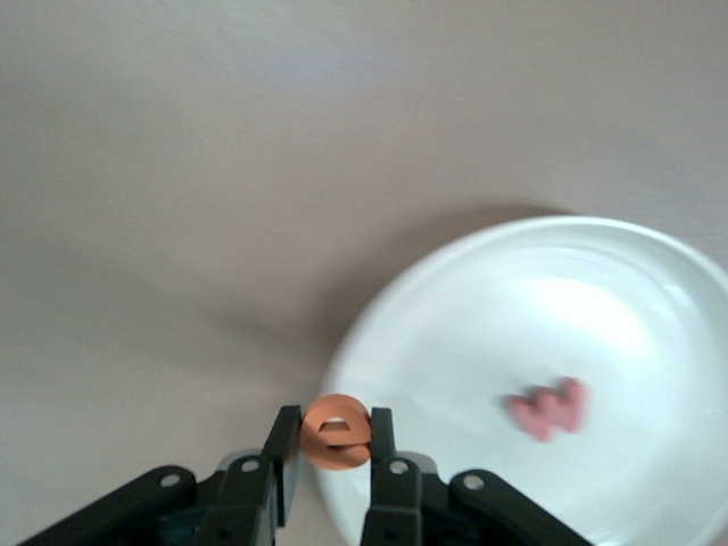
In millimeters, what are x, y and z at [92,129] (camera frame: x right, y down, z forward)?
(-112, -60, 178)

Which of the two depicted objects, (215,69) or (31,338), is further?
(31,338)

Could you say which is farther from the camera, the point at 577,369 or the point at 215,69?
the point at 577,369

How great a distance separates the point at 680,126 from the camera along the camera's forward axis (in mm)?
184

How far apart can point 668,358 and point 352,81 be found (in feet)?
0.613

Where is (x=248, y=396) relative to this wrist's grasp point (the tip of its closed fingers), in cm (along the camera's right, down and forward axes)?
(-4.5, -0.2, 4.4)

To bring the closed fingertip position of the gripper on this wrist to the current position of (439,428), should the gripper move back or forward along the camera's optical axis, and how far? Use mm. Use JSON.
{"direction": "forward", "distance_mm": 43}

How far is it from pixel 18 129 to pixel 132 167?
0.153ft

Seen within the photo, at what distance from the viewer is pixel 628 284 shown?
19.0 cm

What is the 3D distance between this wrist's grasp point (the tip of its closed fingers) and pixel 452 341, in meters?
0.066

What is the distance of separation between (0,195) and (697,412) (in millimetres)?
324

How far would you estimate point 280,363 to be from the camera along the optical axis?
204 millimetres

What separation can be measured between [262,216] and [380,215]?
0.051 metres

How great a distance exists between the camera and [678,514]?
0.692 feet

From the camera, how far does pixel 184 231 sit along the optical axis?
189mm

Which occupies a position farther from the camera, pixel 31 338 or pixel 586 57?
pixel 31 338

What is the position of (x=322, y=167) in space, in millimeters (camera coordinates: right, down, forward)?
(-19, -45, 184)

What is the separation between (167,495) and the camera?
104 mm

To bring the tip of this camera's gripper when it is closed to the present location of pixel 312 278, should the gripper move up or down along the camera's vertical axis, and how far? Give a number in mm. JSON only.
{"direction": "up", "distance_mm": 58}

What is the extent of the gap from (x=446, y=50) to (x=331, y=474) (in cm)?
19.2

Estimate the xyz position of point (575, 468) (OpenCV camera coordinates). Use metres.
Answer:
(0.103, 0.095, 0.215)

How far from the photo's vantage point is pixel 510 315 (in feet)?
0.638

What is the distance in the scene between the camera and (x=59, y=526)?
97mm

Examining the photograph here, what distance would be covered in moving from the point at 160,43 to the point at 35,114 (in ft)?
0.194

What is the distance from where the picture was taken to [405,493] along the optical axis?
107 millimetres
